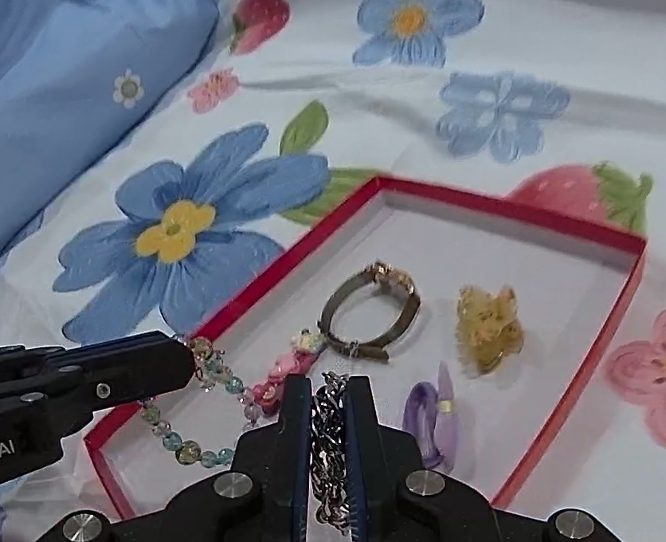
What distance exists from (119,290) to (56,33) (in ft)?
1.602

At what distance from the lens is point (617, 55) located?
1.115 feet

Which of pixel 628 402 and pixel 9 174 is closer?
pixel 628 402

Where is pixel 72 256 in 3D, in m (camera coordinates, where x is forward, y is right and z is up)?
(0.460, -0.270, 0.015)

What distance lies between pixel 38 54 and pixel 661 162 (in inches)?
30.25

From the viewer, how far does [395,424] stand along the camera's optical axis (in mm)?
240

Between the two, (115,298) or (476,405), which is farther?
(115,298)

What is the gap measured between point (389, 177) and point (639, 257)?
7.67 inches

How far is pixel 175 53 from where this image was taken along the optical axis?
61.3cm

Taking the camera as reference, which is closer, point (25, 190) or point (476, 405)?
point (476, 405)

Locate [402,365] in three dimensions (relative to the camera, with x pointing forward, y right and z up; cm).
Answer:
(26.5, 3.8, -5.2)

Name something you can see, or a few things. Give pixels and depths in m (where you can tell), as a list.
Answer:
- flowered bedsheet (549, 160): 0.330 m
- shallow red-rimmed cardboard tray (626, 284)

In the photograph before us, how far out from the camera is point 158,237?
0.433 metres

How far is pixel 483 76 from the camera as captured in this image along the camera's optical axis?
379 millimetres

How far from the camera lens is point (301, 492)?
0.275ft

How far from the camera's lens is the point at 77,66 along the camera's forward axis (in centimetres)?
55.2

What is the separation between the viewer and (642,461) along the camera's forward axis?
17.5 centimetres

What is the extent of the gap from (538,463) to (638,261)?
114 millimetres
